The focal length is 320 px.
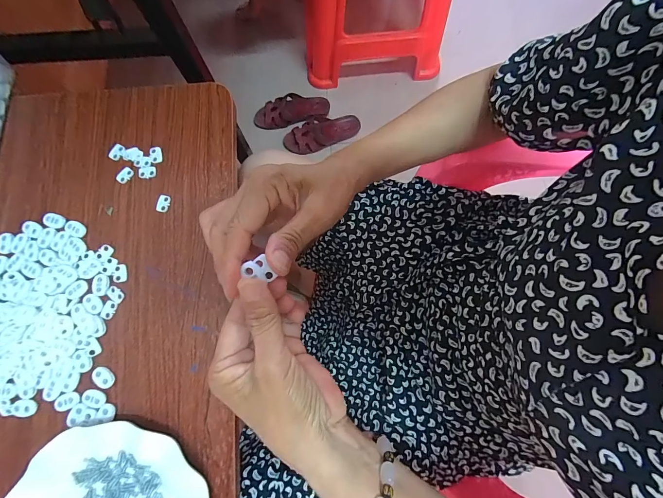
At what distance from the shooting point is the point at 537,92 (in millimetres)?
250

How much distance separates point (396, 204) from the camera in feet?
1.445

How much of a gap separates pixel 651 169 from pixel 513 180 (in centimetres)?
26.6

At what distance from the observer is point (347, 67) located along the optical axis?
3.177 ft

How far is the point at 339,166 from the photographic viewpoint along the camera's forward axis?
26.0 cm

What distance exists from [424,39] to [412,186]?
2.122 ft

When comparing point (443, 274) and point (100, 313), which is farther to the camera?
point (443, 274)

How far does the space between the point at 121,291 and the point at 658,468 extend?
42.9cm

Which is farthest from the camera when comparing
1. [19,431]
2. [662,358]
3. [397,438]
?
[397,438]

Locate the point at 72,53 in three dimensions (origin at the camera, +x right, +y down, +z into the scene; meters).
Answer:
(-0.356, -0.269, 0.435)

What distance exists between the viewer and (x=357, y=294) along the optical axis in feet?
1.564

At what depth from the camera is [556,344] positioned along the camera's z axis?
20.7cm

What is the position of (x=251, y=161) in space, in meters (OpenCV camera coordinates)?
(-0.119, -0.130, 0.470)

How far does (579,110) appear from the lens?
0.244 meters

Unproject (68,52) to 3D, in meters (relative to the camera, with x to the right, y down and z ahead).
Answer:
(-0.360, -0.269, 0.434)

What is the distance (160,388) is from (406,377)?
0.950ft

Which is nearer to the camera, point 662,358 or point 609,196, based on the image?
point 662,358

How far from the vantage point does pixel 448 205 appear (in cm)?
43.5

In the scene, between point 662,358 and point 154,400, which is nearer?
point 662,358

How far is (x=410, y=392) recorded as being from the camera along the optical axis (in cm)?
41.4

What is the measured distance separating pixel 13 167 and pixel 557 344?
0.558m

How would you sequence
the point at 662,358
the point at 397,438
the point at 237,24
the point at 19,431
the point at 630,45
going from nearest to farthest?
1. the point at 662,358
2. the point at 630,45
3. the point at 19,431
4. the point at 397,438
5. the point at 237,24

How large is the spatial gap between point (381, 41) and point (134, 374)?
36.51 inches
